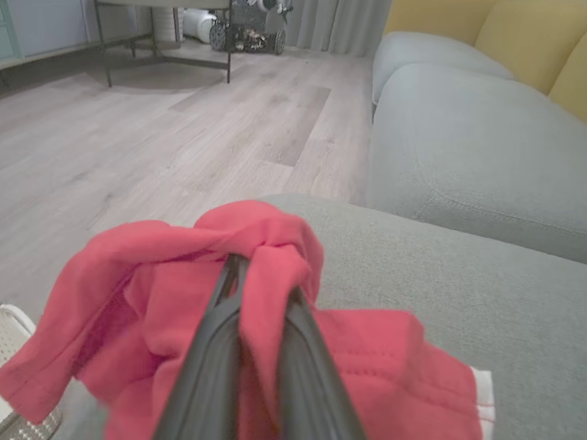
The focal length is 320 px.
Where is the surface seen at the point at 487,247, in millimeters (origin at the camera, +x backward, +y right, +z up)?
(-388, 219, -31)

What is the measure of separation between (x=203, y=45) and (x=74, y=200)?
2.651m

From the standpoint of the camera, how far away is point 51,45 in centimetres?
165.3

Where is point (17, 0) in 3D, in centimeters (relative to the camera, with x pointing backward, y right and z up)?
(-138.4, -133.9, 108.0)

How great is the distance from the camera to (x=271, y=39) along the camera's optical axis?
2946mm

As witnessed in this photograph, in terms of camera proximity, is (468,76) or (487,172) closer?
(487,172)

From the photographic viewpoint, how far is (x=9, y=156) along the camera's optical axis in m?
1.048

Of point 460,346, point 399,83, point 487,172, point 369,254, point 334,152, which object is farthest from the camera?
point 334,152

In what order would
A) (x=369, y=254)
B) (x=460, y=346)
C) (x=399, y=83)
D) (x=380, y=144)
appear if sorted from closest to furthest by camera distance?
(x=460, y=346), (x=369, y=254), (x=380, y=144), (x=399, y=83)

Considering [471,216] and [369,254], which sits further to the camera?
[471,216]

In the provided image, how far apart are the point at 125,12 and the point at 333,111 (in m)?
1.617

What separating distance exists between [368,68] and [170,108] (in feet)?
6.765

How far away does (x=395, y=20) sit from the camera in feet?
8.266

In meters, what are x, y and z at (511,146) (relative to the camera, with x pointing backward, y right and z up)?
(-0.680, 0.428, 0.144)

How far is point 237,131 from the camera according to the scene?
1.473 meters

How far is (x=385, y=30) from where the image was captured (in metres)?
2.590

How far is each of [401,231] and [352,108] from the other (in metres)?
1.746

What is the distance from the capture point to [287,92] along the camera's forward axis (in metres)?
2.090

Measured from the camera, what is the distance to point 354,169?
1.339 metres

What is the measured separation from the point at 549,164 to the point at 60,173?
1319 mm

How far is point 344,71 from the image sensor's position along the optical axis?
2.749 m

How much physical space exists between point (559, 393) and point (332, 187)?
38.81 inches

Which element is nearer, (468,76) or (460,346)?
(460,346)
